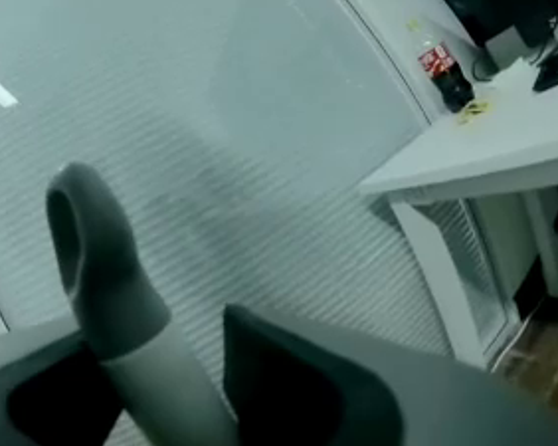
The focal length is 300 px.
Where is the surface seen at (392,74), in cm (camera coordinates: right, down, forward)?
(34.1, -40.0, 79.9)

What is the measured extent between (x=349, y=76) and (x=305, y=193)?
0.34 meters

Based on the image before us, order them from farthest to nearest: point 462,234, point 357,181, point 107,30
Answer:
point 462,234, point 357,181, point 107,30

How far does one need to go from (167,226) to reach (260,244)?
200 millimetres

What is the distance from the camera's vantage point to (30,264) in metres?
0.47

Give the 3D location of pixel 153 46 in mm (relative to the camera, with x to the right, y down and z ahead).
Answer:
(-268, -399, 557)

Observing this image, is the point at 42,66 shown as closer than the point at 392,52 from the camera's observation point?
Yes

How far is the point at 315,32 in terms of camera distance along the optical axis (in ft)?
2.35

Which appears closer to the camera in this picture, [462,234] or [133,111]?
[133,111]

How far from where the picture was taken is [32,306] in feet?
1.54

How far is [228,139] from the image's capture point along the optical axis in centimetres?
62.5

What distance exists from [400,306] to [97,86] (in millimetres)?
900

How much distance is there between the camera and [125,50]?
0.53 metres

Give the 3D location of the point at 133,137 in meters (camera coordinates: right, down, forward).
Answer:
(-0.295, -0.172, 0.545)

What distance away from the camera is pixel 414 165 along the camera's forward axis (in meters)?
0.59

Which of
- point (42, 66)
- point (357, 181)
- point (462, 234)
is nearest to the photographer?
point (42, 66)

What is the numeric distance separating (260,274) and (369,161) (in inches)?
15.20

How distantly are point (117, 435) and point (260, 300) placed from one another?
0.42 m

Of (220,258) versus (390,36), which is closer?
(220,258)

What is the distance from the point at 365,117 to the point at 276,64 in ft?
0.88

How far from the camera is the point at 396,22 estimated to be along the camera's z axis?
79.7 centimetres

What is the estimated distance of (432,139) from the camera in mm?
673

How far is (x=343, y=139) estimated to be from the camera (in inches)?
28.88
